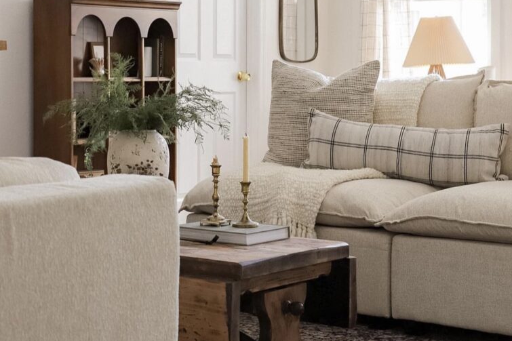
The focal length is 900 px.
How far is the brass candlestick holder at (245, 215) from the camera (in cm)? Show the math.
Endpoints: (243, 180), (245, 228)
Real size: about 14.9 cm
Size in pixels = sqrt((245 - 243)^2 + (228 - 180)^2) = 48 px
Distance = focal length * real size / size in pixels = 900 * 14.9 / 48 = 279.4 cm
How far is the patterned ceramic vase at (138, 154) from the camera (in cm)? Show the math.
Endpoints: (107, 154), (169, 154)
Real size: about 19.9 cm
Size in pixels = 169 - 107 = 62 px
Distance = focal length * real size / size in pixels = 900 * 19.9 / 62 = 288.9 cm
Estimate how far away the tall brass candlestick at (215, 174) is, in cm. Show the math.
Endpoints: (216, 157), (205, 226)
Real size: about 22.1 cm
Size in pixels = sqrt((216 - 205)^2 + (226 - 157)^2) = 70 px
Distance = focal length * real size / size in pixels = 900 * 22.1 / 70 = 284.1 cm
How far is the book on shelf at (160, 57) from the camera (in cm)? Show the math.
Endpoints: (160, 37), (160, 76)
Real size: about 21.9 cm
Size in pixels = 76 - 37 = 39 px
Distance = focal length * real size / size in pixels = 900 * 21.9 / 39 = 505.4 cm
